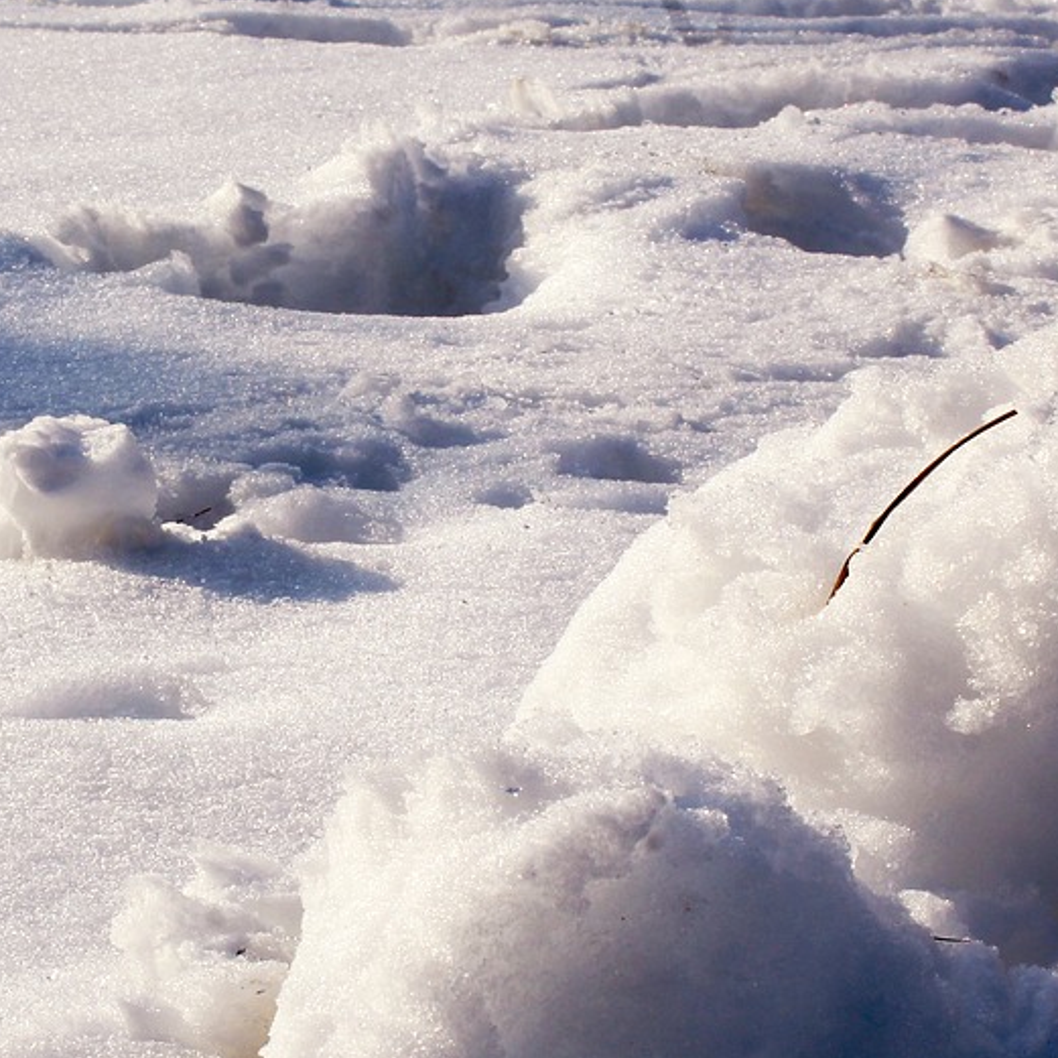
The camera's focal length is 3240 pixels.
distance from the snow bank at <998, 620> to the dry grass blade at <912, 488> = 6.9 cm
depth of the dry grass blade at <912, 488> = 117.3 cm
